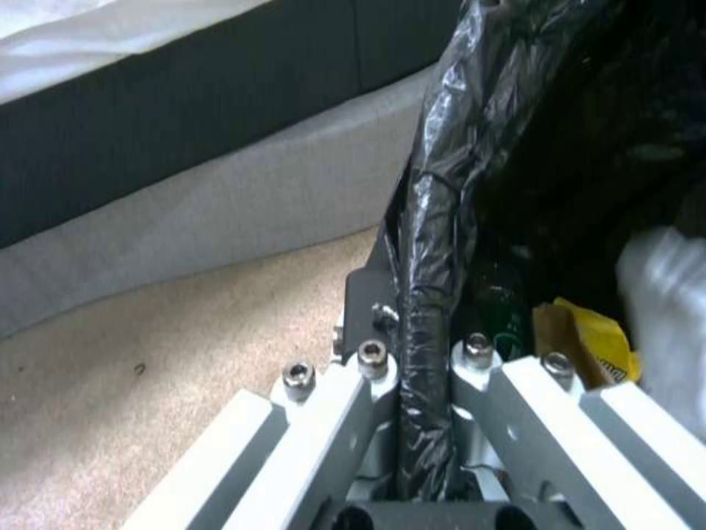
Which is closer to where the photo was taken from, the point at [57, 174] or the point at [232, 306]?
The point at [57, 174]
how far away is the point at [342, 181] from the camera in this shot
Approximately 56.1 cm
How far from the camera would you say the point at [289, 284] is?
Approximately 58.2 cm
